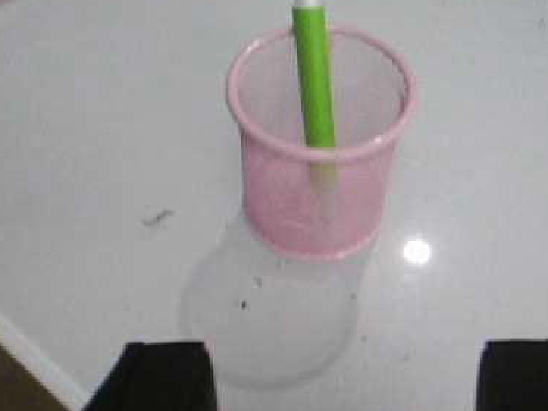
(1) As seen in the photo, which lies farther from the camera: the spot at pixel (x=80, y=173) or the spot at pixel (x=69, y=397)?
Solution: The spot at pixel (x=80, y=173)
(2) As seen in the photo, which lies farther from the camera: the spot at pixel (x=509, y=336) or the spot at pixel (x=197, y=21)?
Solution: The spot at pixel (x=197, y=21)
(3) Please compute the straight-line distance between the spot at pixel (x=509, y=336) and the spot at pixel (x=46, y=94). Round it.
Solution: 32 cm
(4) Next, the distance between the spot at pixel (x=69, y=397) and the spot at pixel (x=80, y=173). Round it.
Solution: 13 cm
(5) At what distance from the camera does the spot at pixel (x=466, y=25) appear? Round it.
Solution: 51 cm
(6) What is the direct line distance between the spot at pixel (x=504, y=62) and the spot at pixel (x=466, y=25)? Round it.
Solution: 4 cm
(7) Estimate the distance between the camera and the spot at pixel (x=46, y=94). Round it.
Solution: 47 cm
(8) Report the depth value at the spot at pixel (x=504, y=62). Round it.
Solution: 49 cm
